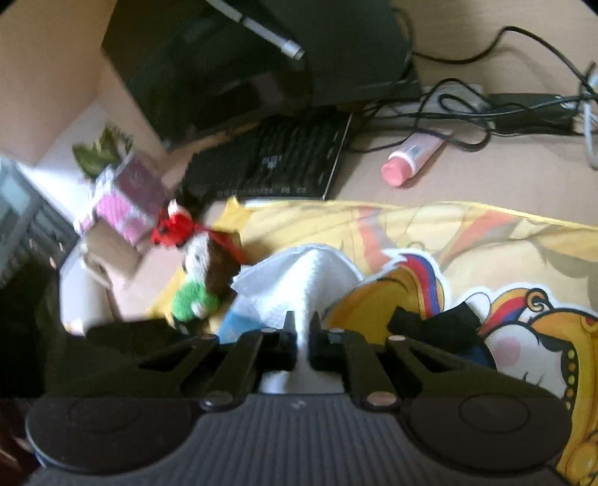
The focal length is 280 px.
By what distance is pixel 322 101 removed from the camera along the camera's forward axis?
295 mm

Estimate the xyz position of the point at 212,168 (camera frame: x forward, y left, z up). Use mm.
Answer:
(498, 169, 163)

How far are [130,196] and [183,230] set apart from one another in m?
0.217

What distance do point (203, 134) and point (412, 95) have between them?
44.2 centimetres

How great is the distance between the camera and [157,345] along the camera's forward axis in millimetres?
185

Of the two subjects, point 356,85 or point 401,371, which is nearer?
point 401,371

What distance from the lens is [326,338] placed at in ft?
0.316

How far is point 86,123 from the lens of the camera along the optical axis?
1.028 metres

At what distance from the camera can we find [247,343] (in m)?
0.085

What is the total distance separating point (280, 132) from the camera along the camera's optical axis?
398 mm

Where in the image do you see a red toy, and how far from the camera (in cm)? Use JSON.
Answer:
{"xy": [172, 228], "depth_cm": 43.1}

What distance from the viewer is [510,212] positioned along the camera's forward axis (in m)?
0.187

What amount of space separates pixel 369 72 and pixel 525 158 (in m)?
0.187

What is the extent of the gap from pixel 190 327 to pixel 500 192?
13.46 inches

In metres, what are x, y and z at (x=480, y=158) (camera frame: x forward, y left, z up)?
(0.243, -0.194, 0.103)

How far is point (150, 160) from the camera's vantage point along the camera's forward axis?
1.090 metres

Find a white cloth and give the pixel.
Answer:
[299,276]

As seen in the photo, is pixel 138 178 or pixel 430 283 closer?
pixel 430 283

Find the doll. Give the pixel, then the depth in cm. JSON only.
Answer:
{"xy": [202, 276], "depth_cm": 27.9}

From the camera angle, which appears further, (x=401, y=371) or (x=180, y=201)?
(x=180, y=201)
